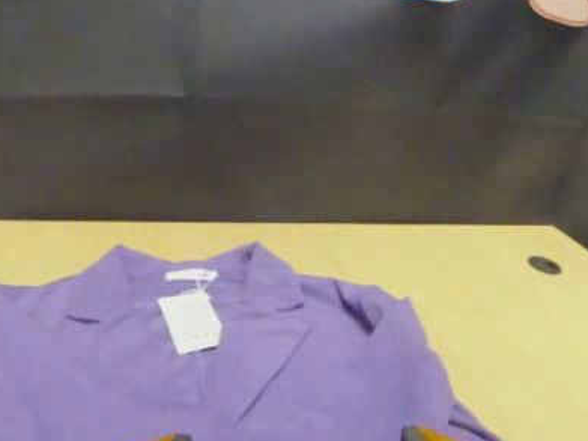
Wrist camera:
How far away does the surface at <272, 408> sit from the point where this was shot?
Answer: Roughly 367 mm from the viewpoint.
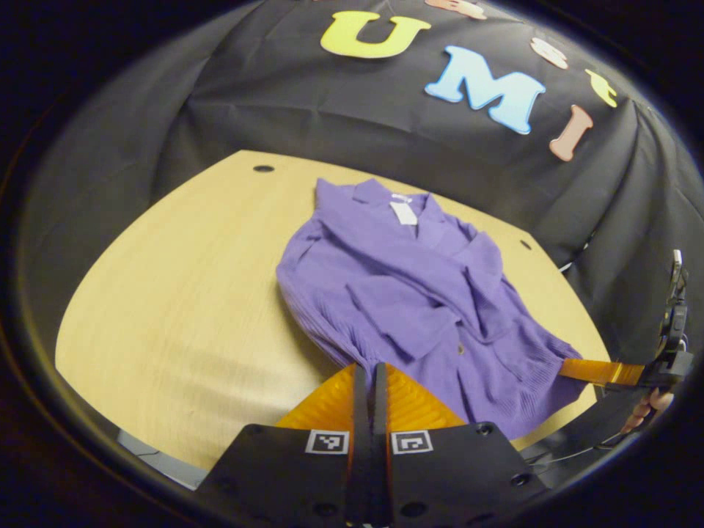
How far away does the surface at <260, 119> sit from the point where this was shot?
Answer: Roughly 630 mm from the viewpoint.
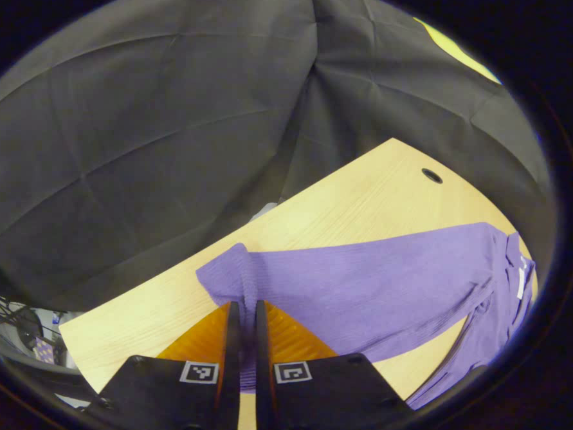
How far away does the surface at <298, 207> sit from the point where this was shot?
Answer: Roughly 229 mm from the viewpoint.
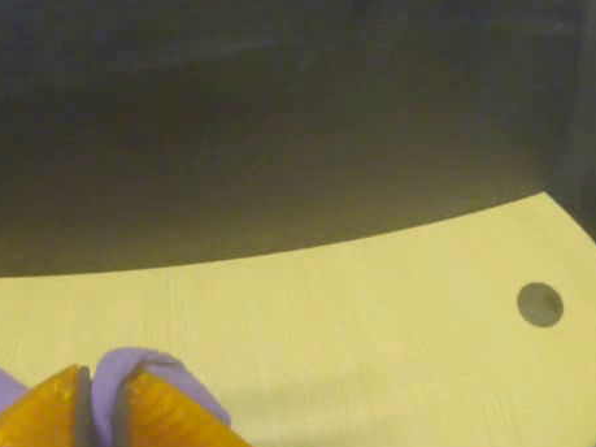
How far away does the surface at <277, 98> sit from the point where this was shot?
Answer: Roughly 266 mm from the viewpoint.
